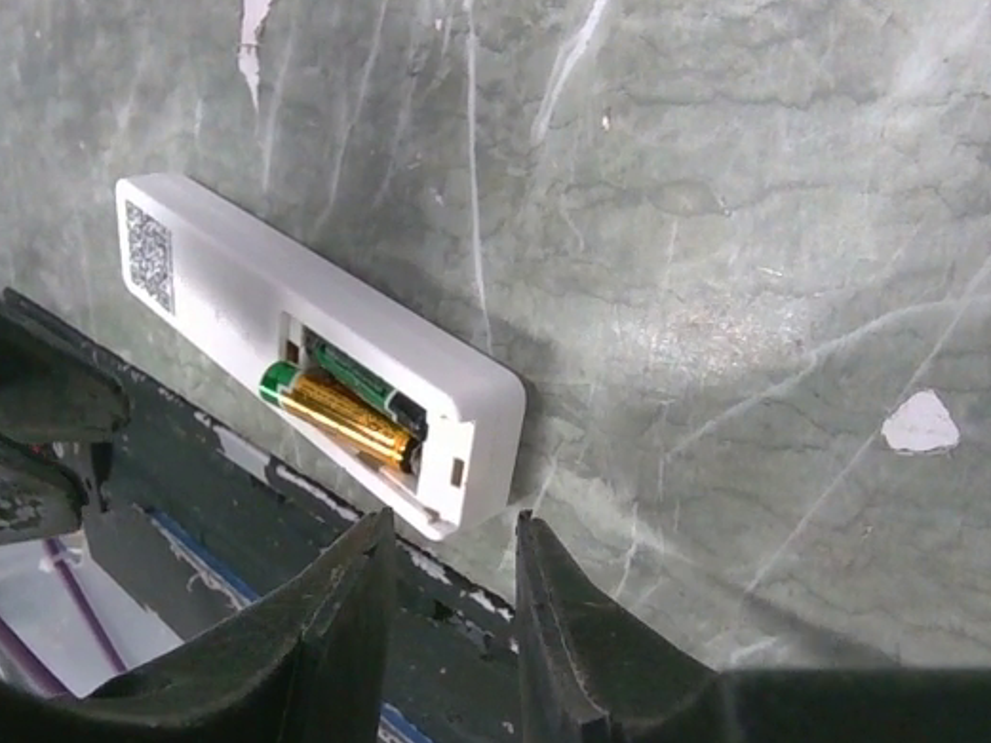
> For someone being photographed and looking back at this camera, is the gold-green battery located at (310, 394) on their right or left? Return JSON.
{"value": "right"}
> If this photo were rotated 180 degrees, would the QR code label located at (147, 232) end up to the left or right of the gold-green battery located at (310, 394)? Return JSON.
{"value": "right"}
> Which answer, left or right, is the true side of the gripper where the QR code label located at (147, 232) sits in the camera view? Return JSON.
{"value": "left"}
